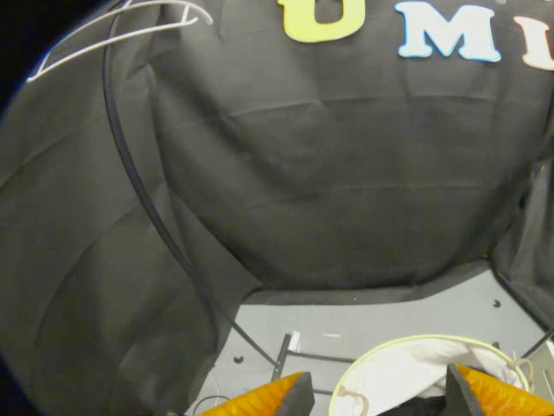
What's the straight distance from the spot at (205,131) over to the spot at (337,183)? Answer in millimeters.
Straight line: 526 millimeters.
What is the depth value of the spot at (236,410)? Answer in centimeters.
Estimated at 9.9 centimeters.
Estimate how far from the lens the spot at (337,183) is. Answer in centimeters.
93.2 centimeters, roughly.
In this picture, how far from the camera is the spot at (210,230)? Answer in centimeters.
114.7 centimeters or so.
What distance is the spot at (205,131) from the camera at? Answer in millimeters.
Approximately 935 millimeters.
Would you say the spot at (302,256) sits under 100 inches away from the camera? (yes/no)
Yes.
